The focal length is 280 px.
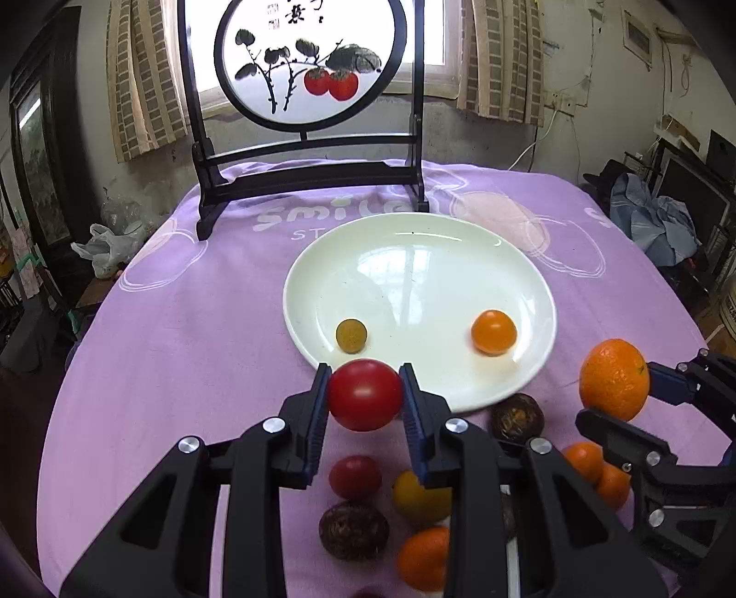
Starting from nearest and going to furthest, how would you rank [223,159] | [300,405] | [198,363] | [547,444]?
1. [547,444]
2. [300,405]
3. [198,363]
4. [223,159]

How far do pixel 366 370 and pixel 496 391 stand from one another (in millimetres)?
120

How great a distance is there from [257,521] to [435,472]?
1.84 inches

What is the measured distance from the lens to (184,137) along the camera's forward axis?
32.26 inches

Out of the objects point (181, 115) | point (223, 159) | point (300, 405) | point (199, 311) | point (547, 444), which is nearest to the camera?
point (547, 444)

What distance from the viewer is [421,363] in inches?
8.83

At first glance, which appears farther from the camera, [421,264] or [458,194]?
[458,194]

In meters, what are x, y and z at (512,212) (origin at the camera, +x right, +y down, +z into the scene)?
(0.240, -0.147, 0.396)

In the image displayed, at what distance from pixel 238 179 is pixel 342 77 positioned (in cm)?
23.6

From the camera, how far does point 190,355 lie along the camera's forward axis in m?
0.231

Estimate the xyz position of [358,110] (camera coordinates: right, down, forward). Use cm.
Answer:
(-0.7, -25.9, 31.7)

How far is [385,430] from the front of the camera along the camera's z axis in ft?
0.622

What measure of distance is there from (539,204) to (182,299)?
575mm

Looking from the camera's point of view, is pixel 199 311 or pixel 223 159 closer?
pixel 199 311

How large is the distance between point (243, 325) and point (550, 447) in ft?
0.859

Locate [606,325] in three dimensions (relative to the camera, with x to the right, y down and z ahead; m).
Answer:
(0.286, 0.026, 0.243)

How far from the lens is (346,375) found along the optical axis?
106 mm

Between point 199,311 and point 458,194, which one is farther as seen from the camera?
point 458,194

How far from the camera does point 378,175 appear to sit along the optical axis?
0.418 metres

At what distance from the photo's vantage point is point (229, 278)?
1.001ft

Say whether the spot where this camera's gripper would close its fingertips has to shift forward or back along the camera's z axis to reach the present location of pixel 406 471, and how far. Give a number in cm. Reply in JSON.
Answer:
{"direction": "forward", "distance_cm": 2.4}

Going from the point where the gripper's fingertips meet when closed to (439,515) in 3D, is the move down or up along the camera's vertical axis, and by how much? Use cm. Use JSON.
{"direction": "down", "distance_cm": 9.1}

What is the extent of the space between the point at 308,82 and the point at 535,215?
0.407m

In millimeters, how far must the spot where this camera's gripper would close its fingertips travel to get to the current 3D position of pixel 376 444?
84

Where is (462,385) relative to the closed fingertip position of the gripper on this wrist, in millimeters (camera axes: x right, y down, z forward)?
(77, 30, 76)

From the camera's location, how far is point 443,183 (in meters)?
0.467

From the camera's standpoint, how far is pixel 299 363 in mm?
231
